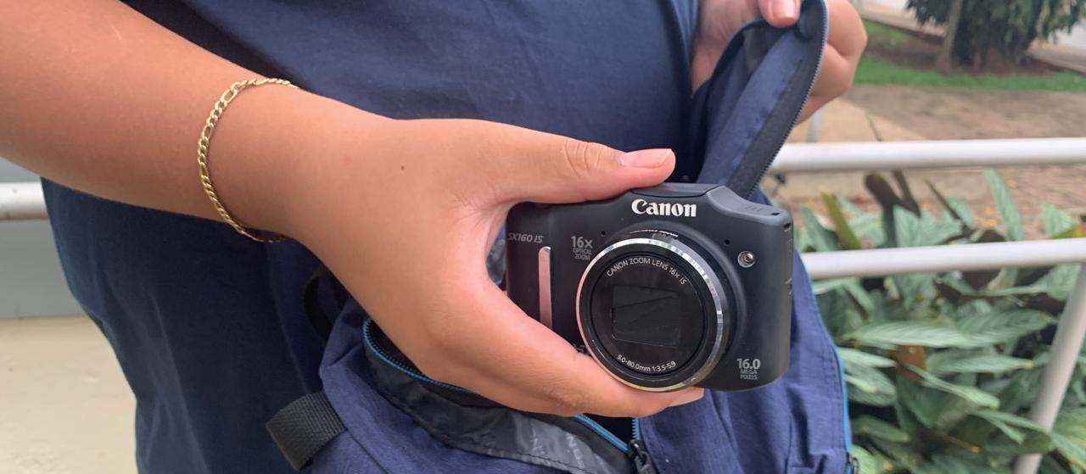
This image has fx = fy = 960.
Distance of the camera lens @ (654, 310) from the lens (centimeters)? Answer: I'd estimate 37.0 cm.
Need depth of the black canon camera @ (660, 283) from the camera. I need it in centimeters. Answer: Roughly 36.4 cm.
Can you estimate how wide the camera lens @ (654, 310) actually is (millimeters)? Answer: About 57 mm across.
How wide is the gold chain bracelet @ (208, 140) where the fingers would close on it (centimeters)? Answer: 5.4 cm wide.
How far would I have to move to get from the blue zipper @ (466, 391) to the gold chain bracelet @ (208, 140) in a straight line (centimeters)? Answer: ~14.5 cm
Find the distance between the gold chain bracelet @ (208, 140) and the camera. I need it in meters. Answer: 0.355 m, roughly.
